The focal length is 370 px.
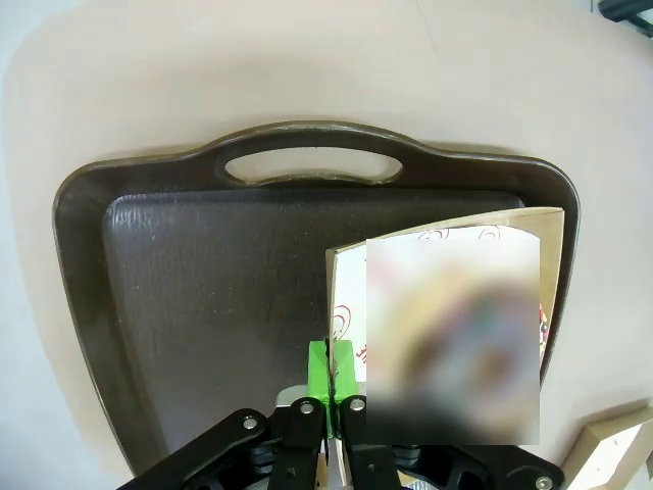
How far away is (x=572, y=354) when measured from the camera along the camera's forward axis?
0.732 ft

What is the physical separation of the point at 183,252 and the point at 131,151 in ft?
0.213

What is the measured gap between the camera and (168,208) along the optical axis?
0.614 feet

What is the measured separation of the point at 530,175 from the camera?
6.55 inches

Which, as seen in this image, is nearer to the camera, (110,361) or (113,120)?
(113,120)

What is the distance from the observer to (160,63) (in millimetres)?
168

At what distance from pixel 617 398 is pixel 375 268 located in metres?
0.298

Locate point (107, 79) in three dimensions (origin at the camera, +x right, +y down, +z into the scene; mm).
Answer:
(-124, -97, 169)

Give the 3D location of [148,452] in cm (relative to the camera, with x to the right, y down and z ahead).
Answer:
(-13.7, 15.7, 23.2)

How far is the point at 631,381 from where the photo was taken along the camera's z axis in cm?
23.7

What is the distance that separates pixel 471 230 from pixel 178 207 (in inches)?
5.80

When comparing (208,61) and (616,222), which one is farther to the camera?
(616,222)

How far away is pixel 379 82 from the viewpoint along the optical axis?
174 millimetres

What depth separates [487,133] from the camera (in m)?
0.181

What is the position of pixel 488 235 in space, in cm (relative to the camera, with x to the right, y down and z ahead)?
(7.0, -0.6, 14.9)

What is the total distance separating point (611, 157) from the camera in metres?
0.183

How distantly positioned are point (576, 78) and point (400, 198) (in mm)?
139

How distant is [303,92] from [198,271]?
0.111 meters

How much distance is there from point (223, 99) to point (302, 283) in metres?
0.107

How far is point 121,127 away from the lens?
177 mm
